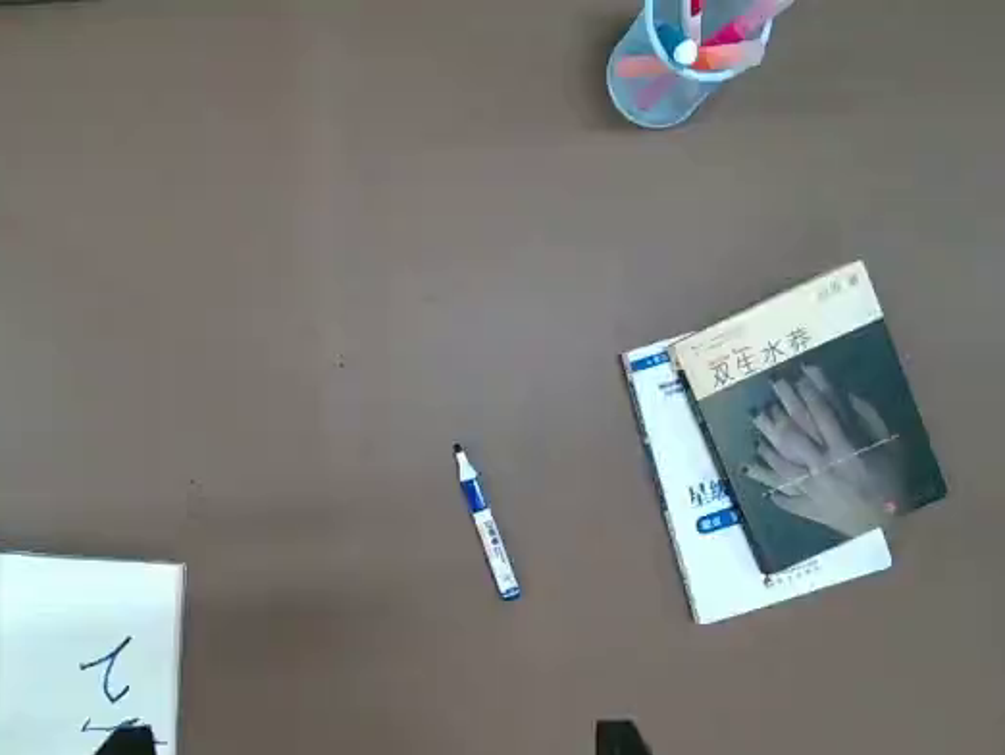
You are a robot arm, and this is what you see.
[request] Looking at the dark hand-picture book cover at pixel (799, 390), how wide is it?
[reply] 16 cm
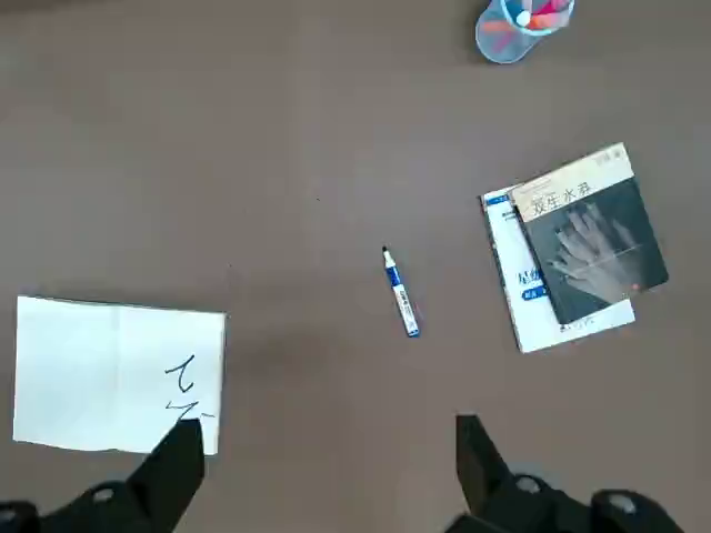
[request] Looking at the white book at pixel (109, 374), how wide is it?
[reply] 21 cm
